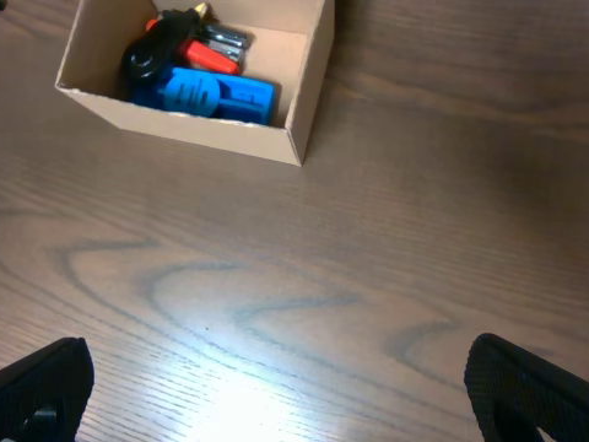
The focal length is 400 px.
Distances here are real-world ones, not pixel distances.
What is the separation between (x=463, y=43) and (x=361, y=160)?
0.475 feet

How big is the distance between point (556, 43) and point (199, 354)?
1.410 feet

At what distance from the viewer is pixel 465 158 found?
1.187 ft

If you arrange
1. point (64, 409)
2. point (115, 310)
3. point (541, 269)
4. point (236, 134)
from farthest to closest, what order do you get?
point (115, 310), point (541, 269), point (236, 134), point (64, 409)

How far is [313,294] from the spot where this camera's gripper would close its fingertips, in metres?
0.268

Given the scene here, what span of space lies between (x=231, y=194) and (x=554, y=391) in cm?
33.1

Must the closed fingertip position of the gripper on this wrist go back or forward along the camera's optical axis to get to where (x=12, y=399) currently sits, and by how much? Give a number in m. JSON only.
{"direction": "back", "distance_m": 0.026}

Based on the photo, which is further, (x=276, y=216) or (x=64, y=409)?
(x=276, y=216)

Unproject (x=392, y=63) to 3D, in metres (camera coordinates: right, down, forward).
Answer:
(0.092, -0.149, 0.379)

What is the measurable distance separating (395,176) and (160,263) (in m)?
0.235

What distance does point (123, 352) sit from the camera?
36.9cm

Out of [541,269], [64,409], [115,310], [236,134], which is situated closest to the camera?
[64,409]

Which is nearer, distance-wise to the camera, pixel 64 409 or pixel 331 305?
pixel 64 409

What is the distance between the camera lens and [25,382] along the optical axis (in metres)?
0.072

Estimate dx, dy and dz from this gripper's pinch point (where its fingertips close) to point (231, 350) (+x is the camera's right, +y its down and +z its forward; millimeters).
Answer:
(-53, 83, 266)

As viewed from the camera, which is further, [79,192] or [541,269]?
[79,192]

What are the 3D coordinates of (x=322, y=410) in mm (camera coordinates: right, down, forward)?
(24, 165, 347)

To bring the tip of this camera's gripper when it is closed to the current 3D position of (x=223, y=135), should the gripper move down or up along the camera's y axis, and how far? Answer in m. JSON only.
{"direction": "up", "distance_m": 0.104}

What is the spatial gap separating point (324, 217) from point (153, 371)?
21.3 cm

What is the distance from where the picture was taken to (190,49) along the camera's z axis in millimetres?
375

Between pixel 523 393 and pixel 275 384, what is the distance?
308mm

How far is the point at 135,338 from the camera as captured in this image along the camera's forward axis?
370 mm

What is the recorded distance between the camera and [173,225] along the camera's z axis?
380mm

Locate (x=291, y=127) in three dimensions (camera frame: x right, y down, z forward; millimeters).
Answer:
(-2, -66, 279)

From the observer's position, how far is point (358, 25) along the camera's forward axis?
0.386 meters

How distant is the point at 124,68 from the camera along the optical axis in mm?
365

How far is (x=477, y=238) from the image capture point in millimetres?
353
